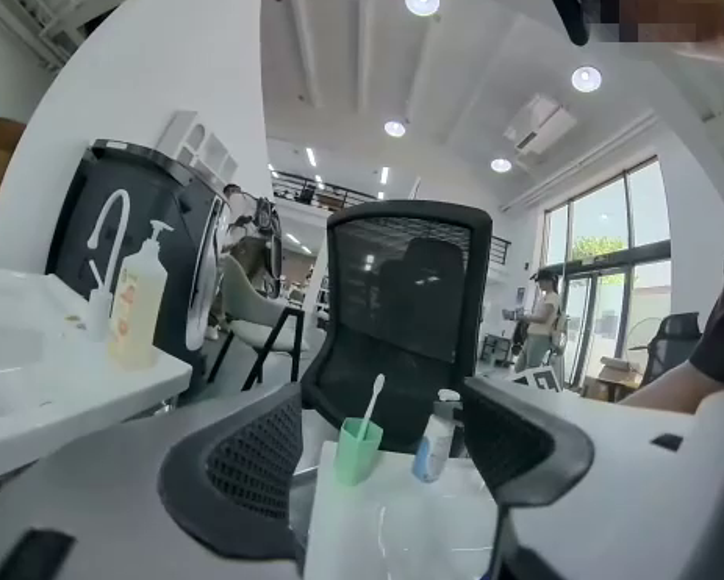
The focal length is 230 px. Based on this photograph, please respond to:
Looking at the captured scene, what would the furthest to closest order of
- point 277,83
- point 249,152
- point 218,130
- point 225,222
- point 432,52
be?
point 277,83 > point 432,52 > point 249,152 > point 218,130 > point 225,222

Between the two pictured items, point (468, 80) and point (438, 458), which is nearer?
point (438, 458)

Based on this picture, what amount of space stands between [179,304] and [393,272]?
0.923m

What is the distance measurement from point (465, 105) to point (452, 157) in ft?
5.423

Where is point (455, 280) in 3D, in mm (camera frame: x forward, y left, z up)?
(440, -183, 17)

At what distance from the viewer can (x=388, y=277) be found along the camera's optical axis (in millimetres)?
554

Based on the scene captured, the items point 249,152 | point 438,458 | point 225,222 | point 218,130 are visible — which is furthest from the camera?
point 249,152

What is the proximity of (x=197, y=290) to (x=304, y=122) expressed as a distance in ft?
21.163

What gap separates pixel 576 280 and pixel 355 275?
5.477 meters

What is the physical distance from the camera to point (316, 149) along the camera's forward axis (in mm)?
5766

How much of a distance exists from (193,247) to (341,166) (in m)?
6.216

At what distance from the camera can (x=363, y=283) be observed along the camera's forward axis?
621mm

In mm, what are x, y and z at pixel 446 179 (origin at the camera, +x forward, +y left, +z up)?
(5839, -2314, 3067)

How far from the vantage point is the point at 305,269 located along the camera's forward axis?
21.424 ft

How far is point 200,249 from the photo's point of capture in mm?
941

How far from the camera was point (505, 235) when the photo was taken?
6.001 m

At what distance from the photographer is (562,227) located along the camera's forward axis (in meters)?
4.334

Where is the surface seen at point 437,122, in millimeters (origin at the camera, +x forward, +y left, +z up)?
(4891, -1833, 4192)

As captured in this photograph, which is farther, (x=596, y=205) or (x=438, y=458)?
(x=596, y=205)

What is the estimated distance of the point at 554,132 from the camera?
10.586ft

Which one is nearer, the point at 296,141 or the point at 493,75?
the point at 493,75

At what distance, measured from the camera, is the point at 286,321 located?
3.706ft

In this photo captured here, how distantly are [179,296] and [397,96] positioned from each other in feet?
20.964
